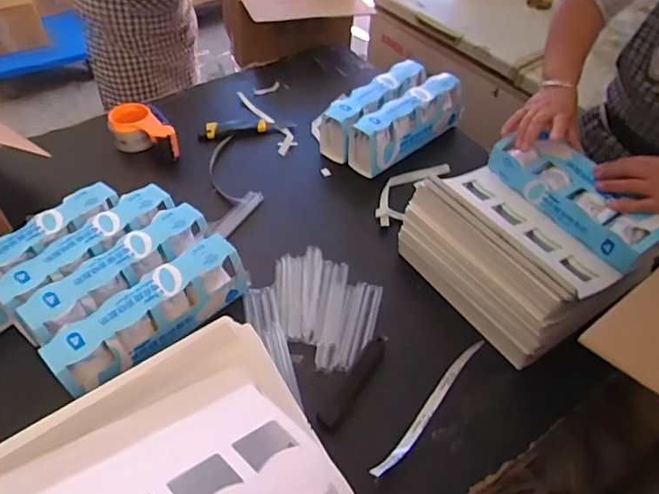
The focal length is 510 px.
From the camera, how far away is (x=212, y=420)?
48.5 centimetres

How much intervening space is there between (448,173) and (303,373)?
0.511 m

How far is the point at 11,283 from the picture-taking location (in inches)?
26.20

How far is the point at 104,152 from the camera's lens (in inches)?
39.32

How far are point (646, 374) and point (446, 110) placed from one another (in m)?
0.623

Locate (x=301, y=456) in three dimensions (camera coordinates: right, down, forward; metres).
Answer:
(-0.026, 0.192, 0.468)

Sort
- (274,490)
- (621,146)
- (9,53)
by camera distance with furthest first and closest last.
(9,53)
(621,146)
(274,490)

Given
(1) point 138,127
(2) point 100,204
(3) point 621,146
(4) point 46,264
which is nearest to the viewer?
(4) point 46,264

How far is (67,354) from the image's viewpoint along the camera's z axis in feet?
1.983

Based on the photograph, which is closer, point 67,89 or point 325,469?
point 325,469

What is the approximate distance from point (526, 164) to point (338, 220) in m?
0.330

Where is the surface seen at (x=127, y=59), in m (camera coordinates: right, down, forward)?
(-0.556, -0.518, 1.390)

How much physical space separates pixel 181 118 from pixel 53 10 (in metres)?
1.818

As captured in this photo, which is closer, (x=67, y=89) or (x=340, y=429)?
(x=340, y=429)

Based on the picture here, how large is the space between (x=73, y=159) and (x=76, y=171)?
0.025m

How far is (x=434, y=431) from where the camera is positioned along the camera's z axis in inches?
25.80

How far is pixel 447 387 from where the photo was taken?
2.254 ft

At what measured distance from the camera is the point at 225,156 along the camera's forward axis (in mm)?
996

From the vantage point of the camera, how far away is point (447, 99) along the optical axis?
100.3cm

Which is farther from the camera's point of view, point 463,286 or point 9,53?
point 9,53

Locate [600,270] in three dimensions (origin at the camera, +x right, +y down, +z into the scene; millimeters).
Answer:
(377, 33, 709)

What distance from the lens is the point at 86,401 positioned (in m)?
0.519

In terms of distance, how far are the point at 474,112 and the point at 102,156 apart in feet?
3.110
